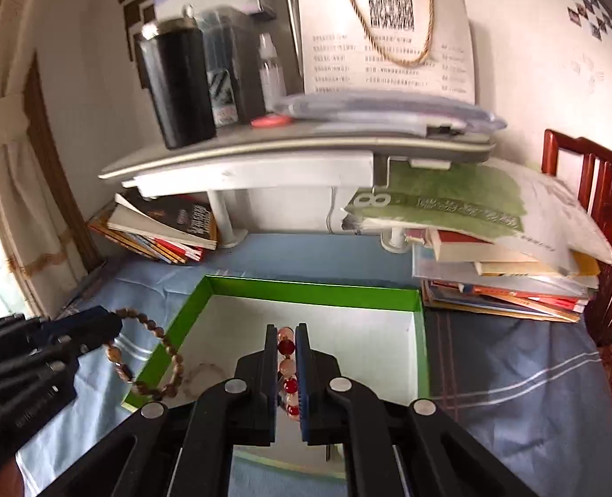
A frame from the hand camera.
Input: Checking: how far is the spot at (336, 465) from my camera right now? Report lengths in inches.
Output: 7.7
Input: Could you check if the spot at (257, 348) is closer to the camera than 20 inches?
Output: Yes
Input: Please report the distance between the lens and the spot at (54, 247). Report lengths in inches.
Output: 14.4
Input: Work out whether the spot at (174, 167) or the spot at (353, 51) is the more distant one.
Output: spot at (353, 51)
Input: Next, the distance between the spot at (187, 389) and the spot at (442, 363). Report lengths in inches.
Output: 12.0
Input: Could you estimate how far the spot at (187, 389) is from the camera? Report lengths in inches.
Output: 10.6
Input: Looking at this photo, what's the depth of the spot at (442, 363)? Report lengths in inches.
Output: 10.8
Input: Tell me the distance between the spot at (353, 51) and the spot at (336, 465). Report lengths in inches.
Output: 18.2
